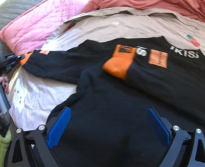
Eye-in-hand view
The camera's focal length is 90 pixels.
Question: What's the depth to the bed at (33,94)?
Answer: 249 millimetres.

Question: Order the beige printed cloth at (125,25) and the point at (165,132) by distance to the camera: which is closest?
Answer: The point at (165,132).

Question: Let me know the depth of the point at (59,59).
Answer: 293 millimetres.

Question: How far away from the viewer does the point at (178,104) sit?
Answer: 122 millimetres.

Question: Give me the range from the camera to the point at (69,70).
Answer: 238 millimetres.

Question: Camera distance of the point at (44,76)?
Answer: 266 millimetres.

